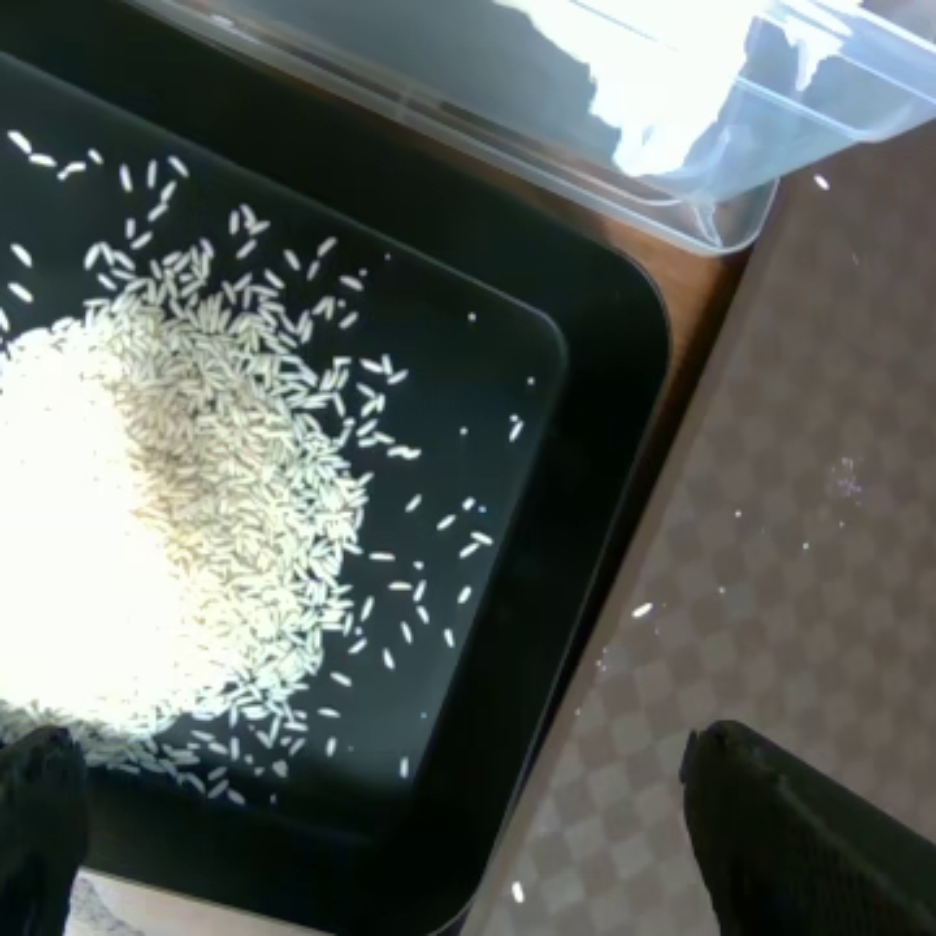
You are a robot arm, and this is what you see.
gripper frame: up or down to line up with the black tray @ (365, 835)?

Down.

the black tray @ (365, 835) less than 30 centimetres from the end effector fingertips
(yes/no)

Yes.

